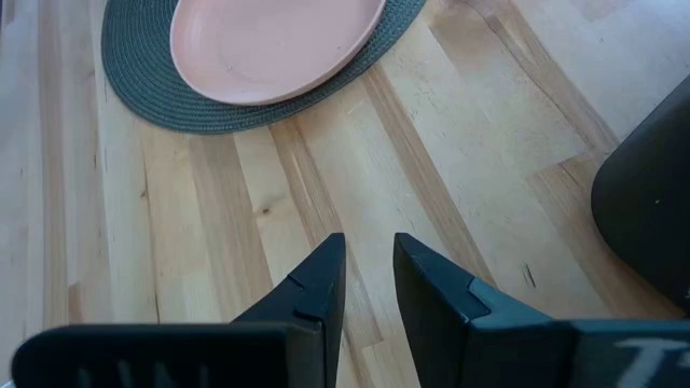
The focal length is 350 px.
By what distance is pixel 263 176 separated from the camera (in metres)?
0.262

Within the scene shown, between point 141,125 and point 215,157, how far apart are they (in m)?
0.092

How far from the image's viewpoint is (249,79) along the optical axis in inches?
11.15

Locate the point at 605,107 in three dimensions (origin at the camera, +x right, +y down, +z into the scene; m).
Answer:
(0.156, -0.052, 0.207)

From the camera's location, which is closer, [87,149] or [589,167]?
[589,167]

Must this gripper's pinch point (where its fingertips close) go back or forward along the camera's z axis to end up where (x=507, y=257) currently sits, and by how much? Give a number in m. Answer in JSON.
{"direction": "forward", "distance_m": 0.091}

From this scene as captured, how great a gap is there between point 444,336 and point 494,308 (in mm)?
13

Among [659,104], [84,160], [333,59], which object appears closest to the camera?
[659,104]

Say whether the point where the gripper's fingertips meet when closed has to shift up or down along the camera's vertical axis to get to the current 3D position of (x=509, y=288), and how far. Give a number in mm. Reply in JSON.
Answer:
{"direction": "down", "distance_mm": 35}

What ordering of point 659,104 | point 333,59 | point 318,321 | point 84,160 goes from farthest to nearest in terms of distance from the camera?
1. point 84,160
2. point 333,59
3. point 659,104
4. point 318,321

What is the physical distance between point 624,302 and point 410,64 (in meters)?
0.193

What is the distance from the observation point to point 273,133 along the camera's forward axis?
27.0 cm

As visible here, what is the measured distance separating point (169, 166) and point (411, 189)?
7.88 inches

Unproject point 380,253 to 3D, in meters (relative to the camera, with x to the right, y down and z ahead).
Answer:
(0.022, 0.038, 0.222)

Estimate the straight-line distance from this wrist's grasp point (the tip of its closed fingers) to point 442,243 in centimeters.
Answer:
11.5

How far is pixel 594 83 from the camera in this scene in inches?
8.34

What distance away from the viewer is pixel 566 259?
19.2 cm

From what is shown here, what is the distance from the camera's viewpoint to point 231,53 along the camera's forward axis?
297 millimetres

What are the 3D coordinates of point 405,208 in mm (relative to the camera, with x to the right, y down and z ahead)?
(39, 9, 225)

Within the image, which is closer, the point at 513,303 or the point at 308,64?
the point at 513,303

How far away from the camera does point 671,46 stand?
20.5 centimetres

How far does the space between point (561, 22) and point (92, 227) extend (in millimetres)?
392

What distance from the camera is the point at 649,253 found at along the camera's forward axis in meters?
0.159

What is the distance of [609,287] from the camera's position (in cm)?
18.2

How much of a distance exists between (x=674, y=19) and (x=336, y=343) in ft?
0.903

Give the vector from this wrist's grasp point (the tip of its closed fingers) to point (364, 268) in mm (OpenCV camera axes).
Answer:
(2, 29, 113)
